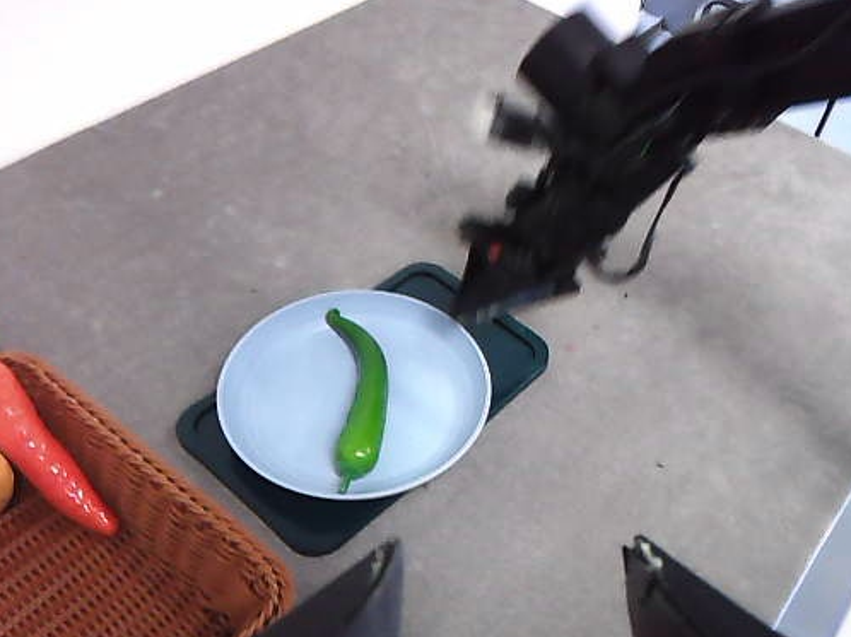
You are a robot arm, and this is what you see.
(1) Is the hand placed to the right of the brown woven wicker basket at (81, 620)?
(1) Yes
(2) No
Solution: 1
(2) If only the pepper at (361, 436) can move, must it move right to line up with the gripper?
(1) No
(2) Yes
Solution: 2
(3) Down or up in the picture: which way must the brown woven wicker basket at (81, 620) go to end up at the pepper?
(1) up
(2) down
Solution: 1
